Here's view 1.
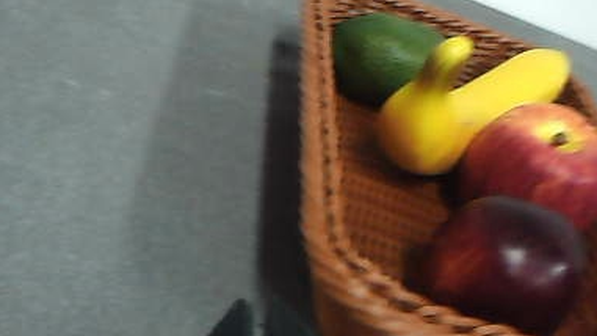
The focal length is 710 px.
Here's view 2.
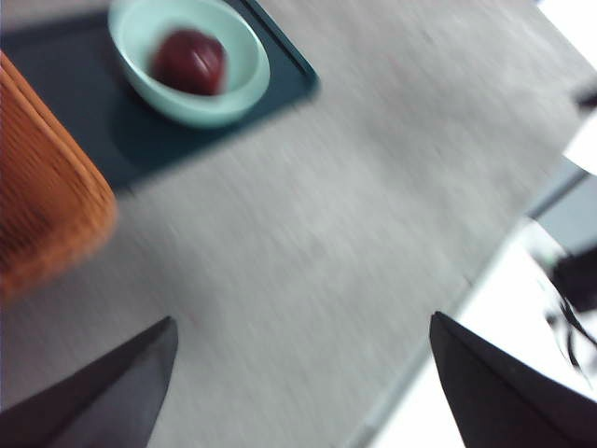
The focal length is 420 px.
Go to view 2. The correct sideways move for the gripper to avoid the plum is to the right.
